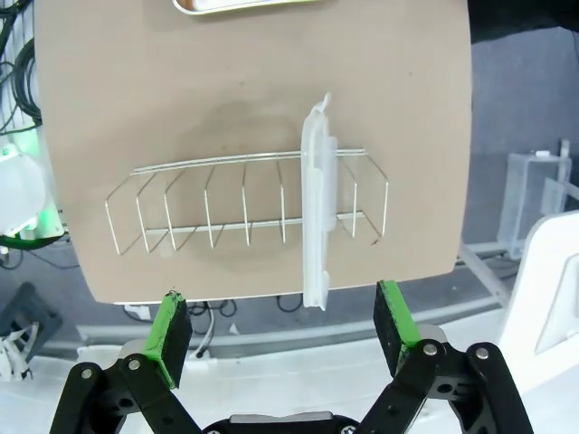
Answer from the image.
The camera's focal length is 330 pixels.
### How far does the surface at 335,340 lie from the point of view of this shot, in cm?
168.8 cm

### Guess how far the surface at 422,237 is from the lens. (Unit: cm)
45.9 cm

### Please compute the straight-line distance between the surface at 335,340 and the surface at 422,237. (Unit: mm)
1374 mm

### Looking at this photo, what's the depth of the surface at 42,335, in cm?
140.4 cm

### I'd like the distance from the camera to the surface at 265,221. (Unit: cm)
43.3 cm

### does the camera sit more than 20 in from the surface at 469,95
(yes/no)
no

